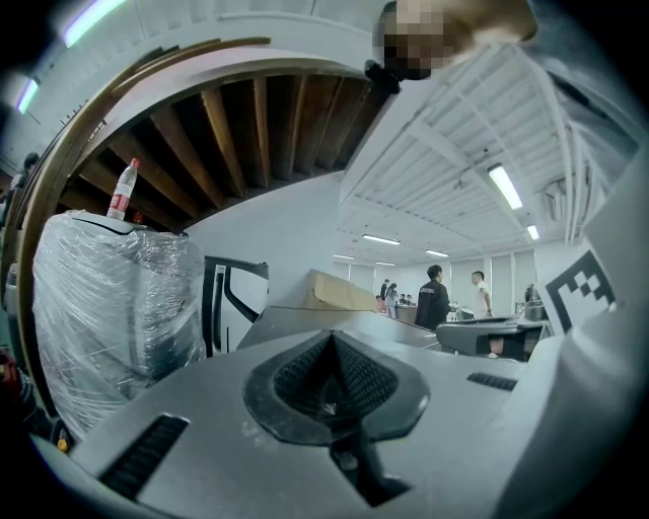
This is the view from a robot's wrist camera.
> Which is farther out, the spot at pixel column 268, row 226 or the spot at pixel column 365, row 235?
the spot at pixel column 365, row 235
> Which is farther out, the spot at pixel column 336, row 118 or the spot at pixel column 425, row 240?
the spot at pixel column 425, row 240
> Which is farther out, the spot at pixel column 407, row 215 or the spot at pixel column 342, row 236?
the spot at pixel column 342, row 236
> distance the spot at pixel column 365, row 235 and the spot at pixel column 342, row 236
roughly 0.64 m
> Is the separation between the spot at pixel column 301, row 117 and the camera under 0.5 m? Answer yes or no.
no
> Next, the distance between the spot at pixel column 336, row 118 and the spot at pixel column 407, row 215.
roughly 2.46 m
